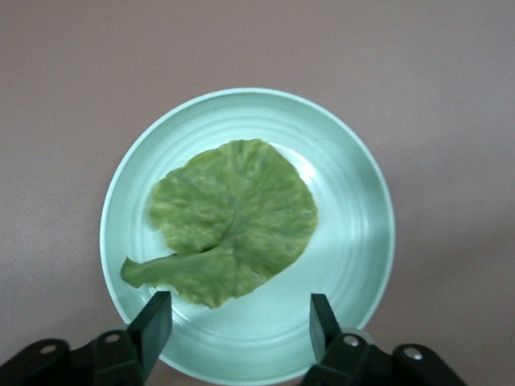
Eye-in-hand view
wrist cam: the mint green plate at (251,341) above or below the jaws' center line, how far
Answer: 44 mm down
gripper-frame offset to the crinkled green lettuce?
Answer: 8 mm to the left, 46 mm up, 60 mm forward
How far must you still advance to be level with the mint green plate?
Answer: 50 mm
